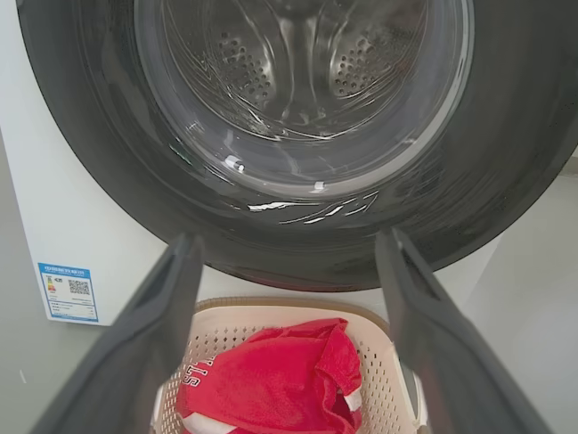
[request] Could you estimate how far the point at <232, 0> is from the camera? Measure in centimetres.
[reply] About 40.0cm
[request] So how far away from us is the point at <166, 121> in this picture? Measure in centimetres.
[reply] About 45.3cm
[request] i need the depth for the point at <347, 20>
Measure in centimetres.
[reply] About 40.4cm
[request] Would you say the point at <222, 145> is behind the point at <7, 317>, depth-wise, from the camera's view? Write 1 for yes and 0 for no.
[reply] 0
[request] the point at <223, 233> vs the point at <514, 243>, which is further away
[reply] The point at <514, 243>
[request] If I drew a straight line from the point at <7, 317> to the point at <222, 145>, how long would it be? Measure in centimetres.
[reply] About 44.4cm
